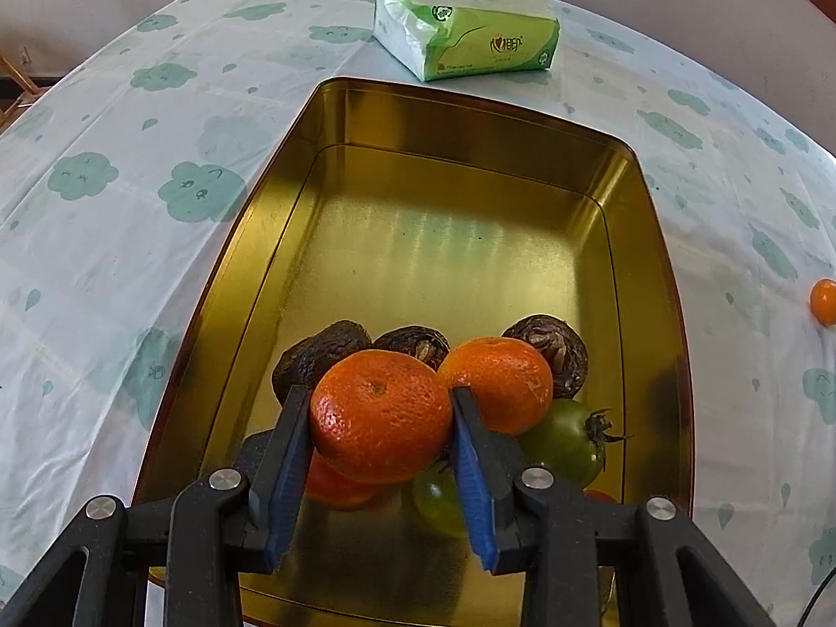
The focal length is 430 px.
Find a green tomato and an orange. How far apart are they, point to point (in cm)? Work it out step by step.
Green tomato: pixel (436, 498), depth ≈ 12.9 cm
Orange: pixel (382, 411), depth ≈ 10.0 cm
Offset across the image ≈ 4.4 cm
Depth offset = 12.9 - 10.0 = 2.9 cm
Straight-line distance = sqrt(offset across the image^2 + depth offset^2) = sqrt(4.4^2 + 2.9^2) = 5.3 cm
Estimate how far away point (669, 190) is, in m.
0.257
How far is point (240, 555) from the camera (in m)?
0.062
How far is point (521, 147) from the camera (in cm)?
22.4
